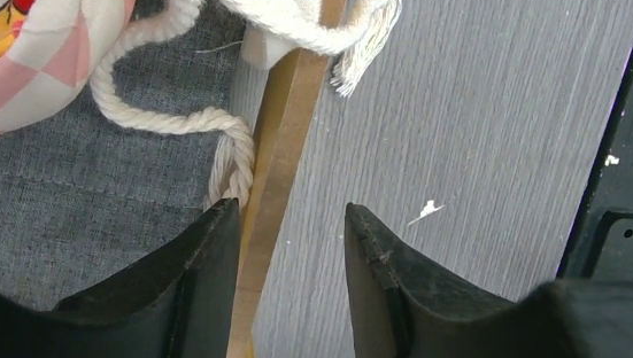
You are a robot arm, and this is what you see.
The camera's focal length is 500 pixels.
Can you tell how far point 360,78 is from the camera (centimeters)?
25.5 centimetres
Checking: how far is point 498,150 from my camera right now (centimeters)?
28.7 centimetres
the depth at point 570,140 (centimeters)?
29.4 centimetres
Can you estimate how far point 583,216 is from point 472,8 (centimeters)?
15.4 centimetres
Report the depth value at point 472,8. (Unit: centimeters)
25.3 centimetres
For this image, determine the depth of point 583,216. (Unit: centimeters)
31.7 centimetres
